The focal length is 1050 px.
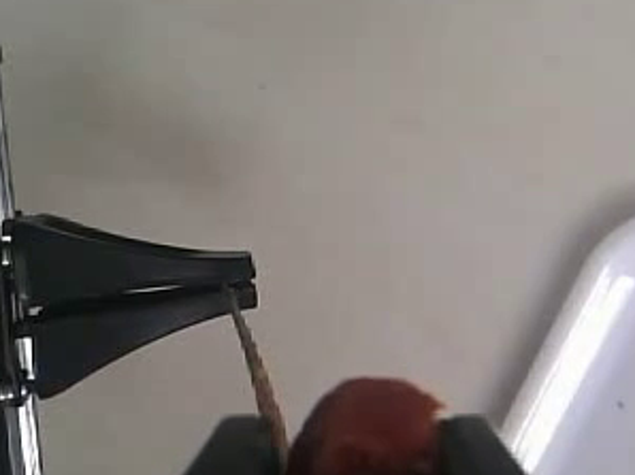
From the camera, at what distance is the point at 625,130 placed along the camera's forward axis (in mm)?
328

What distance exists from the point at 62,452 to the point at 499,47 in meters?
0.29

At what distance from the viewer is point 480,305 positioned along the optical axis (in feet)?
1.16

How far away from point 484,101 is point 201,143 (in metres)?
0.16

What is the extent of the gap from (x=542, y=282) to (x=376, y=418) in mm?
235

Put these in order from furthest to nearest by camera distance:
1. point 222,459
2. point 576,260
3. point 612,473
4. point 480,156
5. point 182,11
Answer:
1. point 182,11
2. point 480,156
3. point 576,260
4. point 612,473
5. point 222,459

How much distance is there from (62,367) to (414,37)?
7.80 inches

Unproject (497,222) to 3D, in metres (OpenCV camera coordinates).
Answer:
(0.061, -0.005, 0.356)

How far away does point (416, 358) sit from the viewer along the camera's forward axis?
1.210ft

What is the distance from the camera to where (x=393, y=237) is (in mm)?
389

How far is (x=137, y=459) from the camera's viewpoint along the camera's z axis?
0.47m

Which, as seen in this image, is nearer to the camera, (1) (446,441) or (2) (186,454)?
(1) (446,441)

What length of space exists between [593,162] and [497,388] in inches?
3.13

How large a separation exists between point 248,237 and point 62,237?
18.3cm

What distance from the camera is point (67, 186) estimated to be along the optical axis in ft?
1.85

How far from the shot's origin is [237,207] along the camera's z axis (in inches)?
18.02

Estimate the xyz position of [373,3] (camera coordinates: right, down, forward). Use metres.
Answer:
(0.023, -0.095, 0.424)

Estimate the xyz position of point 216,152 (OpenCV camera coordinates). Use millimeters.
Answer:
(-46, -39, 477)

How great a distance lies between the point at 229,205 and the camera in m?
0.46

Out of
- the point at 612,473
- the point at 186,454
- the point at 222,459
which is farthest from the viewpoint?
the point at 186,454

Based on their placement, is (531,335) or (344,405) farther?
(531,335)

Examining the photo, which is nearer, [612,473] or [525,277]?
[612,473]

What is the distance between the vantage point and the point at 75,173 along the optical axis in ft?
1.84
